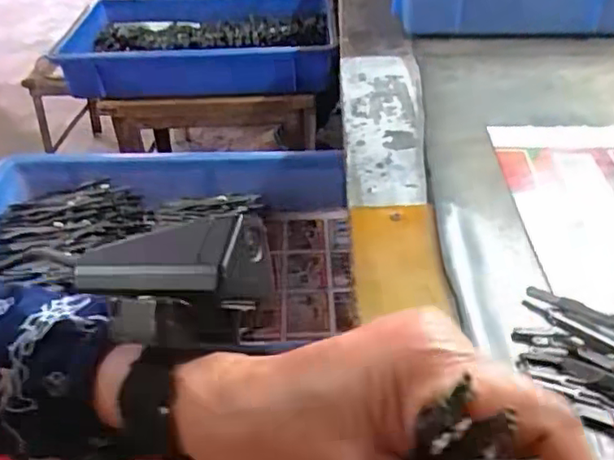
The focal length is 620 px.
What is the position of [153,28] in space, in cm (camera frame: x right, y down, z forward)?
(-27.7, -36.6, 115.3)

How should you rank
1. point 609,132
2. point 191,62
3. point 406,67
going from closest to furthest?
point 609,132 → point 406,67 → point 191,62

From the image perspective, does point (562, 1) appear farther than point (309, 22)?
No

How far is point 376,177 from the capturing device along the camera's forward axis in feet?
1.563

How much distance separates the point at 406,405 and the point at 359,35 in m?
0.644

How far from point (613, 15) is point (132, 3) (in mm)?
825

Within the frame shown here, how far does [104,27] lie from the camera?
108.5cm

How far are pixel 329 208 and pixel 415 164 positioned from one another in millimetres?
225

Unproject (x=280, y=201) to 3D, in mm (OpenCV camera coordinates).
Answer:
(-29, -31, 691)

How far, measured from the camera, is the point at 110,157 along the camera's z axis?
67.7 cm

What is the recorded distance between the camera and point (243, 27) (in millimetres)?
1151

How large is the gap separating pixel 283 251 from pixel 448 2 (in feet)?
1.058

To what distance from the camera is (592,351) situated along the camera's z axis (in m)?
0.315

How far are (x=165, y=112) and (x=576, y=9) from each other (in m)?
0.617

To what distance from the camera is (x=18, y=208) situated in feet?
2.112

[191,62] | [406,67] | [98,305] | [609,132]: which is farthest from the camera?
[191,62]

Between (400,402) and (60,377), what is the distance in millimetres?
144

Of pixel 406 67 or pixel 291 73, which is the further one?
pixel 291 73

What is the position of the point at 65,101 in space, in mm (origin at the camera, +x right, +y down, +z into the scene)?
(-681, -361, 1801)

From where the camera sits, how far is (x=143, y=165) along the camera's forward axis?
67.1 centimetres

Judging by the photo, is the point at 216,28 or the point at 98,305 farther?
the point at 216,28

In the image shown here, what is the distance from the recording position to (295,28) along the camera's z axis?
1128 mm

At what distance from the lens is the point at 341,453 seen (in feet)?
0.558
